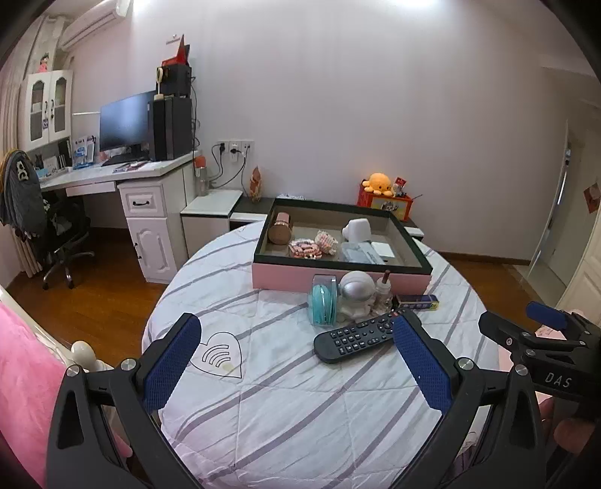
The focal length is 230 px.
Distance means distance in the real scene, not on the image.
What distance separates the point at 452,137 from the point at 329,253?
163.4 cm

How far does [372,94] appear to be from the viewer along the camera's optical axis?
119.6cm

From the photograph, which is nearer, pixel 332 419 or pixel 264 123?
pixel 332 419

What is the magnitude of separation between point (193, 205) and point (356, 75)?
4.322 feet

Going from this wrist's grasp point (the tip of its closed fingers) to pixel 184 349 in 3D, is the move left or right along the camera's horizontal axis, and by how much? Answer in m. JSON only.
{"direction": "left", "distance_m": 0.049}

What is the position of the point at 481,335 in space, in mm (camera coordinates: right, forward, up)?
(301, 263, -142)

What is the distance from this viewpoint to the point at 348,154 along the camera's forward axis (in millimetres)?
1425

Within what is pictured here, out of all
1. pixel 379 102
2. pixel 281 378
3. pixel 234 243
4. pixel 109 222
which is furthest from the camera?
pixel 109 222

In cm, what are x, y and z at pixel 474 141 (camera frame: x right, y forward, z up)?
(142.7, 127.9, 84.0)

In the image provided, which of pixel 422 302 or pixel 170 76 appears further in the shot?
pixel 170 76

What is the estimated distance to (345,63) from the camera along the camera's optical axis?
3.583 ft

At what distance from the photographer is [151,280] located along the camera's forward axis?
1.29 metres

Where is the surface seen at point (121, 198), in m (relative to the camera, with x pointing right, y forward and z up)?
(-0.943, 0.983, 0.267)

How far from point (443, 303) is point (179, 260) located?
4.370ft

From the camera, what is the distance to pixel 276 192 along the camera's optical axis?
61.59 inches

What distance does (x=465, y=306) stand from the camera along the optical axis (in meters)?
0.32

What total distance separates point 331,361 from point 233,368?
0.11 metres

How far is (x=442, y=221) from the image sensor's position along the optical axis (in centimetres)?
165.7

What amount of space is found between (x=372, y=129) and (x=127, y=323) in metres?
1.92

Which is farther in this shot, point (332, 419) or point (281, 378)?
point (281, 378)

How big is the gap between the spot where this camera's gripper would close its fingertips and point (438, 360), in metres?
0.08

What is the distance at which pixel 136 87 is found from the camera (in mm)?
1077

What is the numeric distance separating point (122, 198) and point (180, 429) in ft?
4.10

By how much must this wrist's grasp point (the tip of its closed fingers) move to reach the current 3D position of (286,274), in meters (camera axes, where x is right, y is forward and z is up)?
(-0.012, 0.200, -0.004)

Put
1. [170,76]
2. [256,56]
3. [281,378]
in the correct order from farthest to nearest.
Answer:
[256,56] → [170,76] → [281,378]

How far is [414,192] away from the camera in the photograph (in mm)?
1543

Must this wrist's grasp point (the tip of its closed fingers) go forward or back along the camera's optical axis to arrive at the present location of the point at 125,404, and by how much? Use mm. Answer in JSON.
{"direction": "back", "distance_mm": 88}
